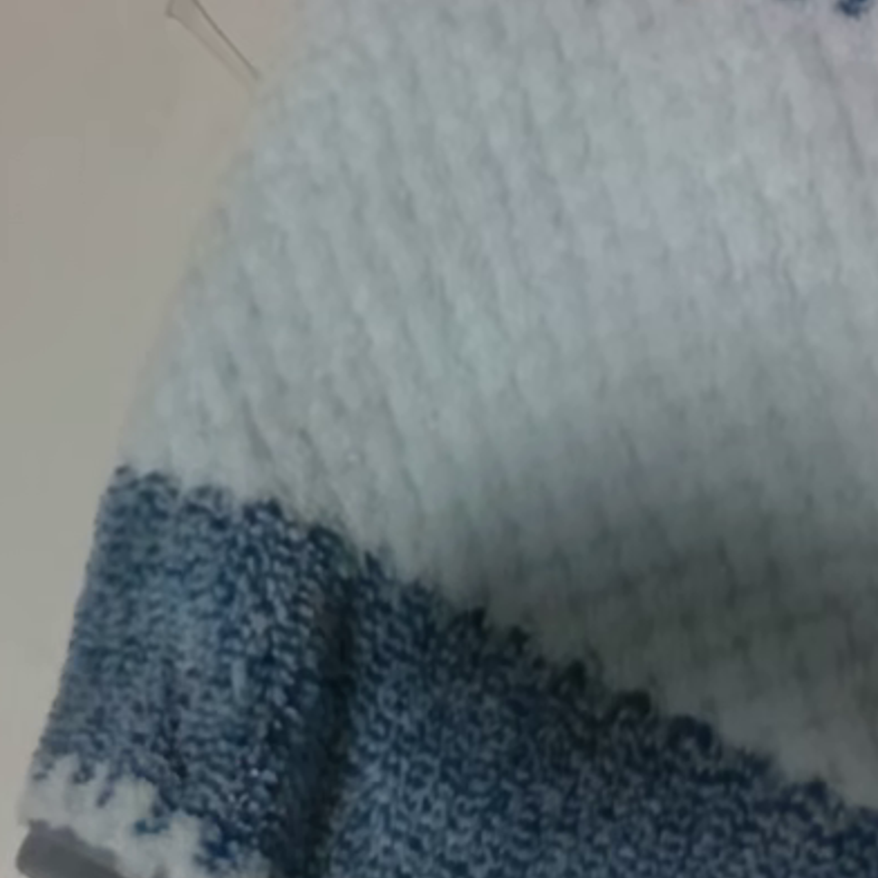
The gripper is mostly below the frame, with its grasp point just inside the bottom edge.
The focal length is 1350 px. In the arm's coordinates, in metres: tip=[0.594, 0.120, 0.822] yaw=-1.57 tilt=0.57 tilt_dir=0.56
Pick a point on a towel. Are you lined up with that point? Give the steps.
Towel: at (603, 755)
Going straight down, the gripper lands at: (570, 798)
Error right in the picture ≈ 0.004 m
Error up in the picture ≈ 0.005 m
Picture right, in the arm's axes = (cos(yaw), sin(yaw)) = (cos(-1.57), sin(-1.57)) = (0.001, -1.000)
Picture up, in the arm's axes = (-sin(yaw), cos(yaw)) = (1.000, 0.001)
Move = error right · picture right + error up · picture up = 0.004 · (0.001, -1.000) + 0.005 · (1.000, 0.001) = (0.005, -0.004) m
Goal = tip + move = (0.594, 0.120) + (0.005, -0.004) = (0.599, 0.116) m
Distance to move = √(0.005² + (-0.004)²) = 0.006 m
Lined up (within 0.02 m)? 0.006 < 0.02, so yes
